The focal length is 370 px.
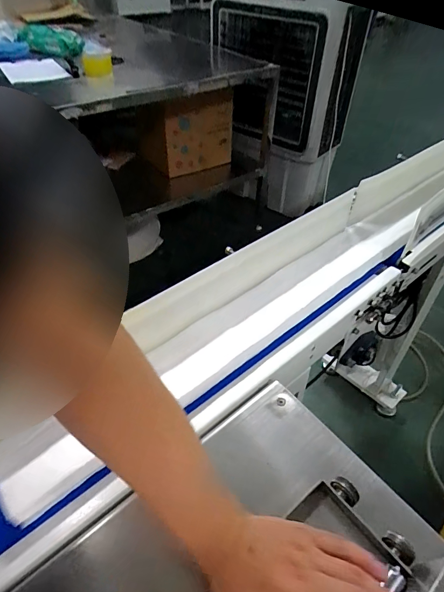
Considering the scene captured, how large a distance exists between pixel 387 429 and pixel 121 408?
50.95 inches

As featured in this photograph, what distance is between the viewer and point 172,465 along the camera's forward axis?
308mm

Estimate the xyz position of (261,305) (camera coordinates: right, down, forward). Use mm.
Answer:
(61, 16, 572)

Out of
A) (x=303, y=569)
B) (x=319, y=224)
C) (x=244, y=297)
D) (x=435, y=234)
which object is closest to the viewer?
(x=303, y=569)

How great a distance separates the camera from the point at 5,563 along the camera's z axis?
35.0 centimetres

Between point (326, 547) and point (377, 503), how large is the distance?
141mm

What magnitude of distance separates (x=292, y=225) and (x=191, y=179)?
116.4 centimetres

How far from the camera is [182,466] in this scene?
31.1 centimetres

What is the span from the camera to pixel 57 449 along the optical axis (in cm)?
39.4

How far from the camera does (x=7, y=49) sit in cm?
150.2

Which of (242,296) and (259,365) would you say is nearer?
(259,365)

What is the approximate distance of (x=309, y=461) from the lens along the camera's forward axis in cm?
43.2

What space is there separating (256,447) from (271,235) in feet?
1.049

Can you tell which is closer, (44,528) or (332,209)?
(44,528)

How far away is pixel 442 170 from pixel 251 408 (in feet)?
2.510

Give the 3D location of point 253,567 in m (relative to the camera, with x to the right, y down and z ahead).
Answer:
(0.025, 0.211, 0.276)

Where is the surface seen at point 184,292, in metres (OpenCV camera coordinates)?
(-0.051, -0.004, 0.495)

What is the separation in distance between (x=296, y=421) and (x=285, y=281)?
9.37 inches

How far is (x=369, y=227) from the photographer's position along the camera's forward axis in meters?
0.731

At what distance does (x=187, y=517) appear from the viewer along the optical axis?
0.975ft

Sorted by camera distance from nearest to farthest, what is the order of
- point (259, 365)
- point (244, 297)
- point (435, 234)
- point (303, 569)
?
point (303, 569)
point (259, 365)
point (244, 297)
point (435, 234)

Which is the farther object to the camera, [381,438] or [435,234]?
[381,438]

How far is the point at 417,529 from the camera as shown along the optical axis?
0.383 meters
